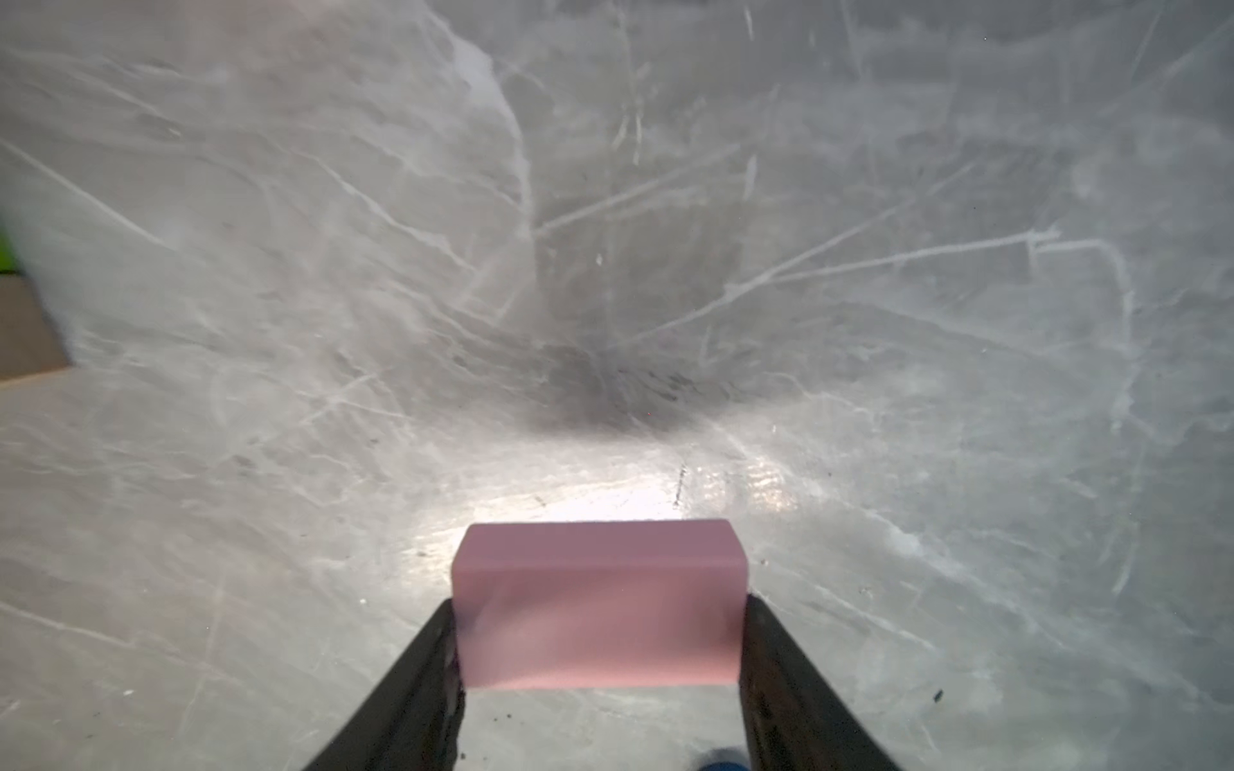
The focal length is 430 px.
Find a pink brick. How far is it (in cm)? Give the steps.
Location: (585, 603)
Edges: (453, 607), (745, 601)
Size in pixels = √((745 − 453)² + (607 − 601)²) = 292 px
Actual size ≈ 5.9 cm
Distance from the camera = focal length × actual size ÷ size in pixels = 430 × 5.9 ÷ 292 = 8.7 cm
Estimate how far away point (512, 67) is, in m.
0.12
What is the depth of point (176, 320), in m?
0.14
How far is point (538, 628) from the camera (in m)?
0.09
